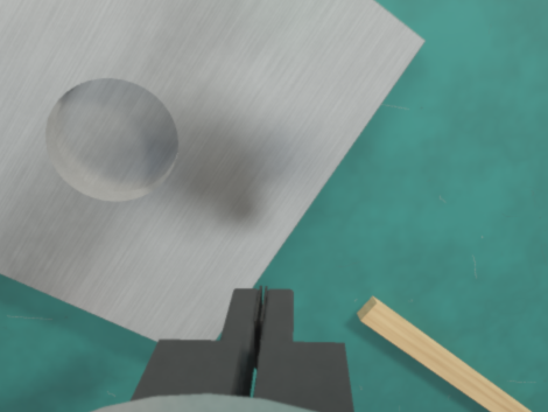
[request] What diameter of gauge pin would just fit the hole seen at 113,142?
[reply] 3.9 cm
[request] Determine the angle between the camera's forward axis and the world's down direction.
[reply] 23 degrees
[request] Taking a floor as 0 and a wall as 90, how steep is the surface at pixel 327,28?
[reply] 0 degrees
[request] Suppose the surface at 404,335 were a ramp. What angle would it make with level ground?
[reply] 0 degrees
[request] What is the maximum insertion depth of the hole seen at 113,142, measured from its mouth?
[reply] 0.9 cm
